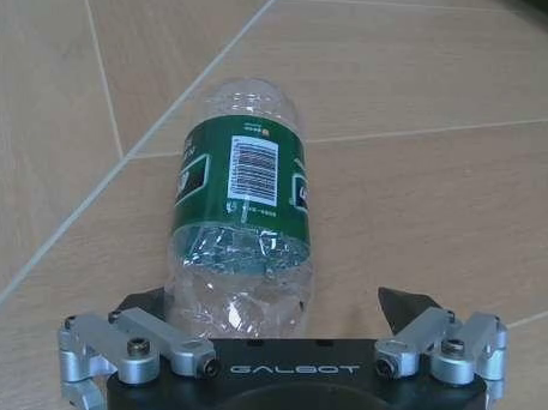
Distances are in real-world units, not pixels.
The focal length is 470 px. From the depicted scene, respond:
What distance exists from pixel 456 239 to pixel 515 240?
4.8 cm

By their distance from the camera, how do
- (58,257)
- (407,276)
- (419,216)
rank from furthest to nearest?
(419,216)
(407,276)
(58,257)

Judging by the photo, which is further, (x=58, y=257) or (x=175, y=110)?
(x=175, y=110)

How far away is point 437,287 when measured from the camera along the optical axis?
270 millimetres

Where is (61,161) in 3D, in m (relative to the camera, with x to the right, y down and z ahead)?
(-0.106, -0.022, 0.228)

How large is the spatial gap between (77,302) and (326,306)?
0.390ft

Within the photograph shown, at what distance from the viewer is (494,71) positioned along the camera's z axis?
0.399 metres

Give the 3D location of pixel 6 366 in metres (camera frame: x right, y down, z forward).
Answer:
(-0.105, 0.063, 0.180)

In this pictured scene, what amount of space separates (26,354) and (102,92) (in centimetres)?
14.1

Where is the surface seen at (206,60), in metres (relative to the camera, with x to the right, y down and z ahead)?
(-0.043, -0.092, 0.293)

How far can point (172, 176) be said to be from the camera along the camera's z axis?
245mm

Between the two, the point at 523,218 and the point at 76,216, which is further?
the point at 523,218

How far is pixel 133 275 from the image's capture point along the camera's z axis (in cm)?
21.4

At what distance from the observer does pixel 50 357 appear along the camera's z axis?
0.616 ft

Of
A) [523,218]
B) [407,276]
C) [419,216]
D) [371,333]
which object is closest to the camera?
[371,333]

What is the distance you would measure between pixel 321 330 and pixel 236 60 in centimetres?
17.7

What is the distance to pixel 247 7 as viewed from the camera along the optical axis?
1.087 ft

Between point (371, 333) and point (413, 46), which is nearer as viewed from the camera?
point (371, 333)

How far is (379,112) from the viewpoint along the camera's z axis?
1.068ft

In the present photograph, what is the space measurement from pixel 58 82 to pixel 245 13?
0.143 m

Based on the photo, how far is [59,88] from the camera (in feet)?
0.811

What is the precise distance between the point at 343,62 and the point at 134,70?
5.89 inches

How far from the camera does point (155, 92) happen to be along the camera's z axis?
26.8 centimetres
